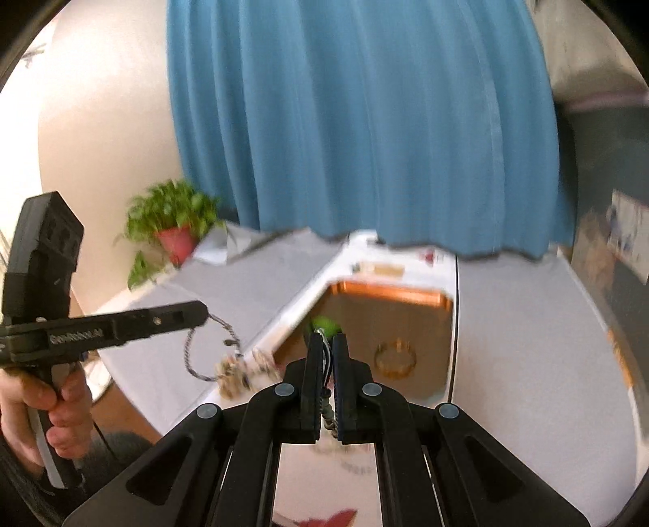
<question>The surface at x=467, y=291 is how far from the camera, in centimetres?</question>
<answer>About 44.8 cm</answer>
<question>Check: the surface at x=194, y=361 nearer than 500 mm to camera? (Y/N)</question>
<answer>Y</answer>
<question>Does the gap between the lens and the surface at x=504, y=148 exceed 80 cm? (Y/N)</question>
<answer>N</answer>
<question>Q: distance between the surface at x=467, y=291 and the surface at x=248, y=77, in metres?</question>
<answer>About 0.831 m</answer>
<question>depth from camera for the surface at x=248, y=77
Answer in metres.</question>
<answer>About 0.563 m</answer>
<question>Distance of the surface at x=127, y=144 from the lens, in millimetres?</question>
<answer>About 614 mm</answer>
